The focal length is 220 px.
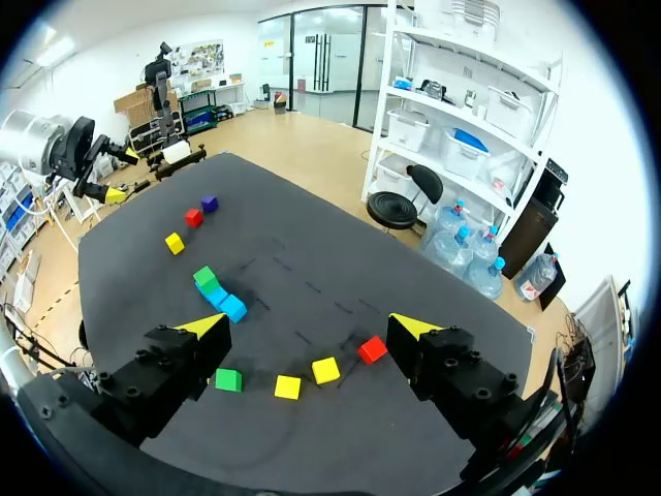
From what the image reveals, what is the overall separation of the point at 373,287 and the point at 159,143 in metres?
3.376

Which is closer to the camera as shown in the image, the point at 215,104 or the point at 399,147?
the point at 399,147

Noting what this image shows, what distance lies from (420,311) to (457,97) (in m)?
1.669

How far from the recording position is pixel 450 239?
3.294ft

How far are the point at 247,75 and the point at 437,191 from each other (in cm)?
432.3

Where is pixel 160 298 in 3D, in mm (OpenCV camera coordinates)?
(-302, 112, 335)

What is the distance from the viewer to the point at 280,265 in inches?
16.27

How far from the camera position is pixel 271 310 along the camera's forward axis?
0.346 meters

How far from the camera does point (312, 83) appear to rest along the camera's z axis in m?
3.094

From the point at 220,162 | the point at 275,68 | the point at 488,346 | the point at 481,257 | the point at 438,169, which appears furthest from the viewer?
the point at 275,68

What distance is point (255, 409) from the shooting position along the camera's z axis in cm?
23.1

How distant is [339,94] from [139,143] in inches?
123.91

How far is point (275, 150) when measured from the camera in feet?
7.992

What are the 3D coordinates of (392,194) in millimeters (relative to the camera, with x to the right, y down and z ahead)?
(473, -282, 1269)

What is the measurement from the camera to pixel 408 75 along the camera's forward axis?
1251 mm

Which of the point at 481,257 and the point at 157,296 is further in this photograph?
the point at 481,257

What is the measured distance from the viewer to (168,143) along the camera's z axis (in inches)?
72.68

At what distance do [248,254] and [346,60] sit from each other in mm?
3532

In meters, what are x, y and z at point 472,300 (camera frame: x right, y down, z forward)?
(0.333, 0.127, 0.366)

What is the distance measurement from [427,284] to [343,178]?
181.0 centimetres

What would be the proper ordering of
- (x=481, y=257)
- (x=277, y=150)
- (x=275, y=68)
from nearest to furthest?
1. (x=481, y=257)
2. (x=277, y=150)
3. (x=275, y=68)

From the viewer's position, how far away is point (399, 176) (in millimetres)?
1426

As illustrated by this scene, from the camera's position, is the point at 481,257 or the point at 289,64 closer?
the point at 481,257
